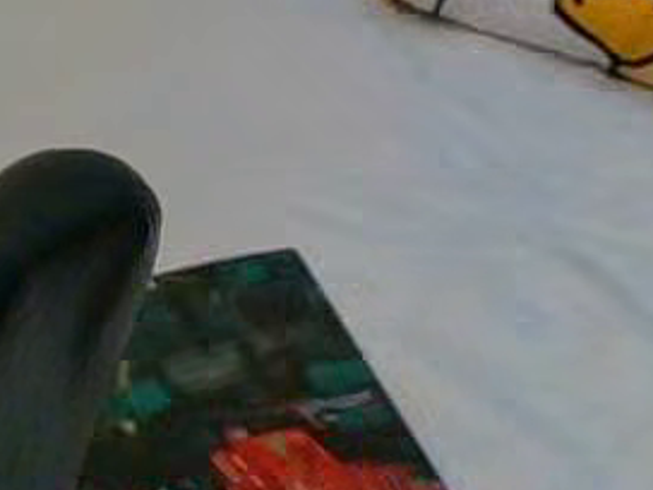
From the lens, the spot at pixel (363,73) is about 575 millimetres away.
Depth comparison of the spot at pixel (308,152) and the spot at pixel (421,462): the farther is the spot at pixel (308,152).
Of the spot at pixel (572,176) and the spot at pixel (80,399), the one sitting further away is the spot at pixel (572,176).
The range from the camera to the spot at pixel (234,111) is 541 millimetres.
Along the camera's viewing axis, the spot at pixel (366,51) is 599 millimetres out.
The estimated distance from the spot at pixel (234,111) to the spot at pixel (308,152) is 62 millimetres.
